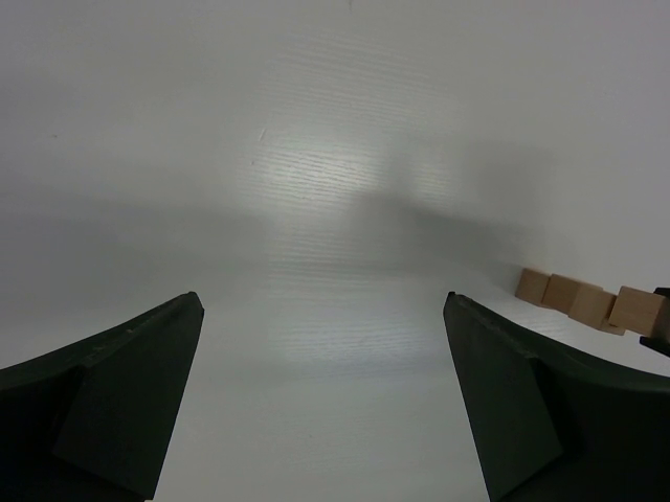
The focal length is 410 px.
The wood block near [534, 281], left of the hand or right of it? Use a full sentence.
The lateral correction needed for the wood block near [534, 281] is to the right.
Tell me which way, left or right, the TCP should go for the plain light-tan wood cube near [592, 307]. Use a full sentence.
The plain light-tan wood cube near [592, 307] lies to the gripper's right.
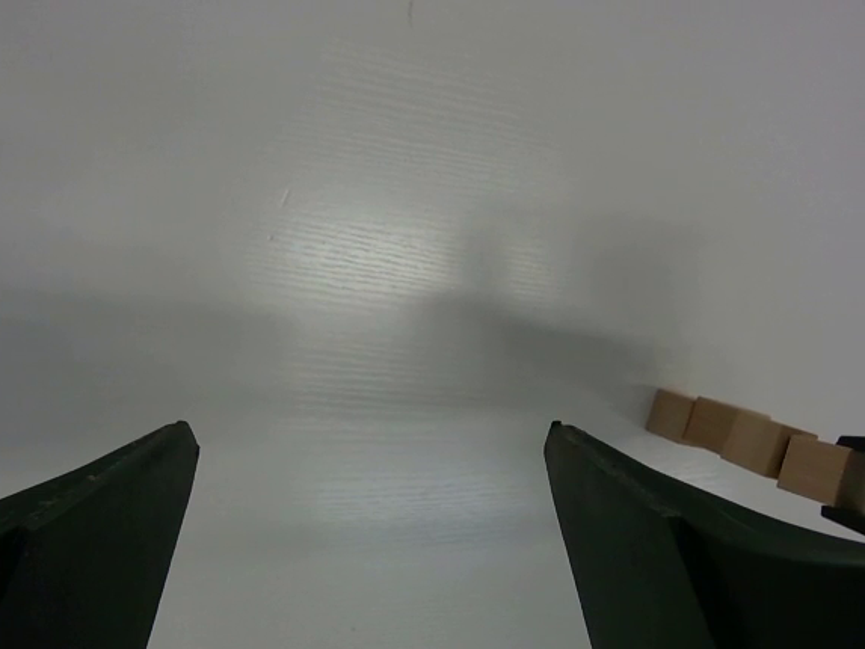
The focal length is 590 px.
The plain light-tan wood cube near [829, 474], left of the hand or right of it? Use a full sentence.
The lateral correction needed for the plain light-tan wood cube near [829, 474] is to the right.
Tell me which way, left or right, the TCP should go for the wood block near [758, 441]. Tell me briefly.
The wood block near [758, 441] lies to the gripper's right.
